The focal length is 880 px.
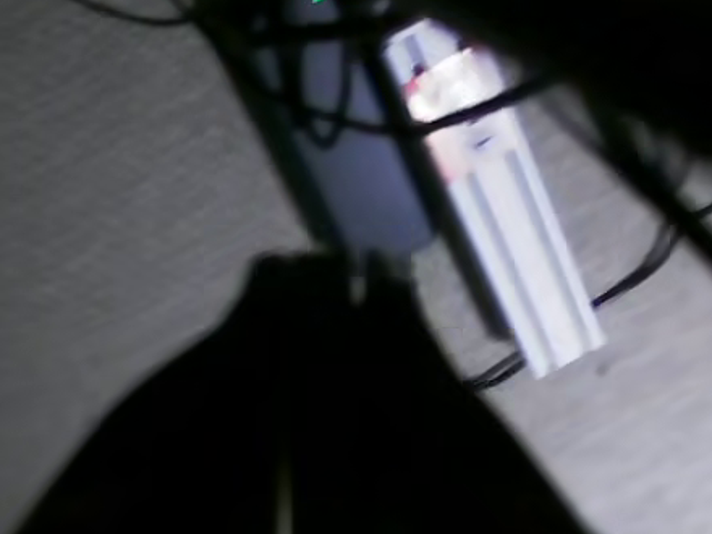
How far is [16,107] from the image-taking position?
0.606m

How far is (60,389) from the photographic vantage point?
0.682m

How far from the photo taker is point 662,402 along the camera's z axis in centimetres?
75.8

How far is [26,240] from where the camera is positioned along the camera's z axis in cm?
63.6

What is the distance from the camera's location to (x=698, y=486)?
795mm

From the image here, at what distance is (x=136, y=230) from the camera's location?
648 mm

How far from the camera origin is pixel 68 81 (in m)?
0.606

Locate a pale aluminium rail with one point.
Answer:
(510, 248)

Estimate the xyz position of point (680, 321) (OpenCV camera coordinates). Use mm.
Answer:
(267, 46, 735)

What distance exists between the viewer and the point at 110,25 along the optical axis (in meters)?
0.598
